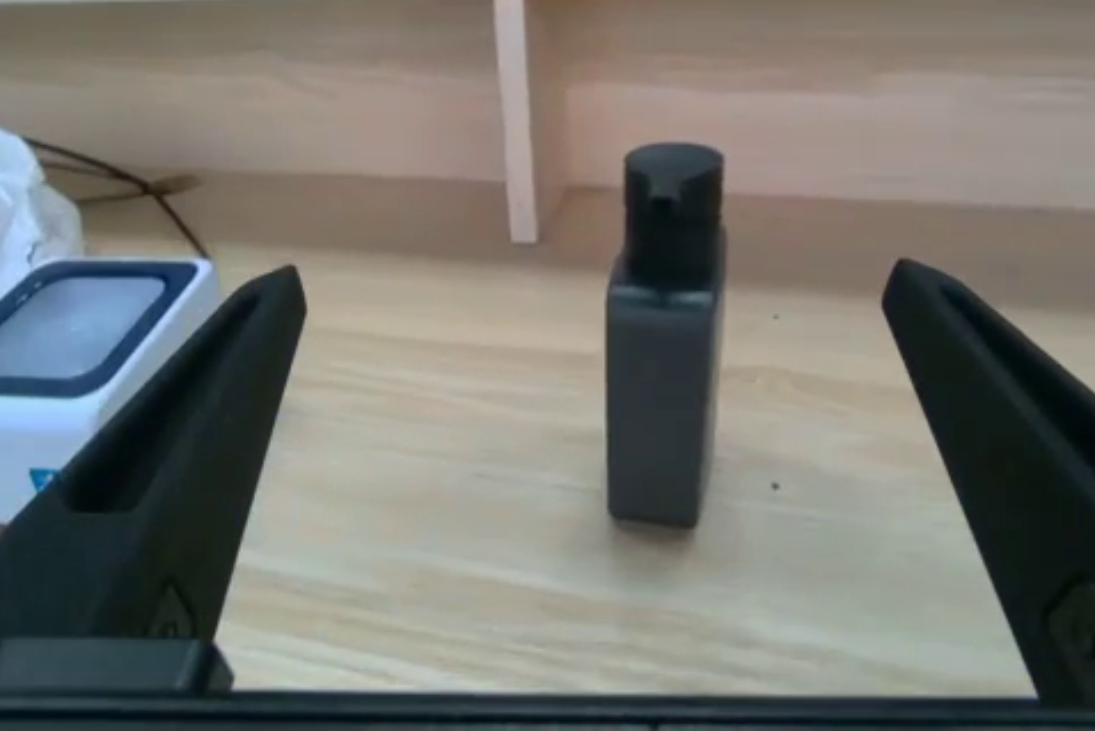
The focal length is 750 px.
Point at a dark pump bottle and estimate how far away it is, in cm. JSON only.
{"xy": [667, 283], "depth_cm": 23.4}
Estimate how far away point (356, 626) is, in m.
0.261
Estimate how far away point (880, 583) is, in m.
0.259
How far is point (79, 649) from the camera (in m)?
0.062
